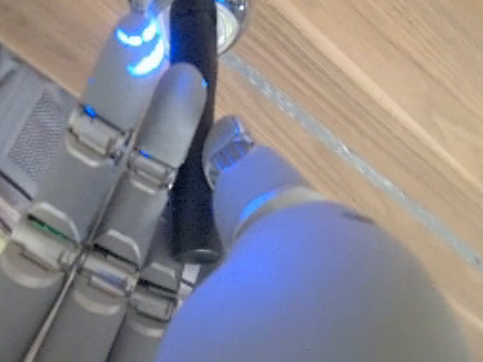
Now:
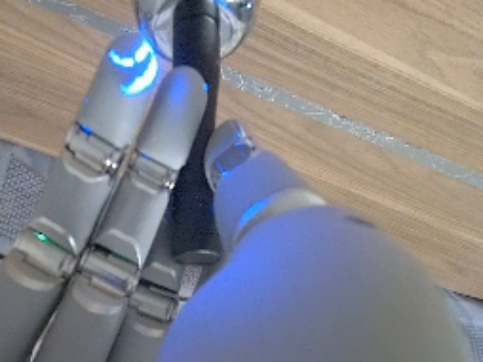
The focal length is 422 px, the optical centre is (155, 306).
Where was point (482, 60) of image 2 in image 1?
[480, 137]
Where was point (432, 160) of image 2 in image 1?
[423, 216]
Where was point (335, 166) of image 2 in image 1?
[337, 194]
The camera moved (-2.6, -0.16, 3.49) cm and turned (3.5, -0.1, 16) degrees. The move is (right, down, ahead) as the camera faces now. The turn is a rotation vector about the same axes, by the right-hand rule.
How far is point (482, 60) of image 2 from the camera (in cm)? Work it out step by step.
Same point in image 1: (480, 137)
Lens distortion: small, but non-square pixels can throw off triangulation
Estimated depth ~ 33.7 cm
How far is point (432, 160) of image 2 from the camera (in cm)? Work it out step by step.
Same point in image 1: (423, 216)
Lens distortion: small, but non-square pixels can throw off triangulation
Estimated depth ~ 46.5 cm
